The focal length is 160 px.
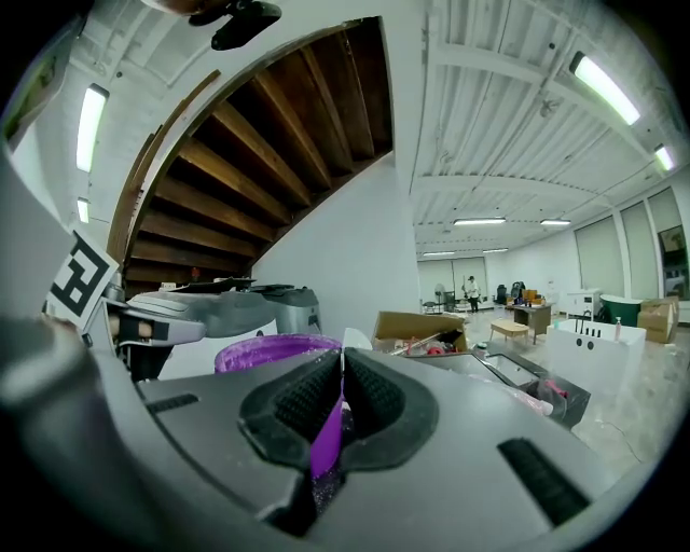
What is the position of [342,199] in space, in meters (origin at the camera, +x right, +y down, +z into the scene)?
(-0.020, -0.693, 1.537)

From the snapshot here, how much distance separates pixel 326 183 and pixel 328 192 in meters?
0.105

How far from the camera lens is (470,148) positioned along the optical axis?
1.343 metres

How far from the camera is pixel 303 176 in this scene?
1305 millimetres

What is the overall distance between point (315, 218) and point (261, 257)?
2.404ft

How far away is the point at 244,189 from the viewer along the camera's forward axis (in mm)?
986

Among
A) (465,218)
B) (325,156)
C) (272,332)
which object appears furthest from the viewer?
(465,218)

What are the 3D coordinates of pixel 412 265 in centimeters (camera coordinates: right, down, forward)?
(63.2, -3.7, 144.2)

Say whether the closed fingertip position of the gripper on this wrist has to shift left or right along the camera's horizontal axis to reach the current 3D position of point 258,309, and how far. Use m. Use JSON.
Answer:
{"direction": "left", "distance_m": 0.313}

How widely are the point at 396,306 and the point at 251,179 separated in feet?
5.260

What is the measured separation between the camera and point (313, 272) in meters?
1.553

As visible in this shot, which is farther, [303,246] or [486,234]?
[486,234]

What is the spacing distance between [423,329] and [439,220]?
129.35 inches

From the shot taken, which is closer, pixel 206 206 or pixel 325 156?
pixel 206 206

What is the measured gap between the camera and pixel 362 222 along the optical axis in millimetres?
1507

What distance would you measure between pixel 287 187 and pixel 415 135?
120.3 centimetres

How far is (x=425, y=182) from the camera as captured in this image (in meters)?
2.011

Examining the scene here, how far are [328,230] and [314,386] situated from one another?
1.546 meters

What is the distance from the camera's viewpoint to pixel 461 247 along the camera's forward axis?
12.661 ft

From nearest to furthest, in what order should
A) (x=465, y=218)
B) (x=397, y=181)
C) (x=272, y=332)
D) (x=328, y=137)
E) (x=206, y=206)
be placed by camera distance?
(x=272, y=332), (x=206, y=206), (x=328, y=137), (x=397, y=181), (x=465, y=218)

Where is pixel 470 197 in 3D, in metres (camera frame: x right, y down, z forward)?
(2.240, -1.278, 2.320)

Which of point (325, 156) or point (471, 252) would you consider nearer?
point (325, 156)

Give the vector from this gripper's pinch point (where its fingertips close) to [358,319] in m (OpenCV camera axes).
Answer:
(0.138, 0.411, 1.360)

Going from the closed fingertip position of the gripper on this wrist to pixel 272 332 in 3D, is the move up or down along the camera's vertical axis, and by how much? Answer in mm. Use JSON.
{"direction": "down", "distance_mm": 210}

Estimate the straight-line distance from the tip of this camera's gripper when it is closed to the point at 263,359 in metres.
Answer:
0.196

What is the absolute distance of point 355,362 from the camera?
0.092 metres

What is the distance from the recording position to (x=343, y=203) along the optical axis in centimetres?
153.5
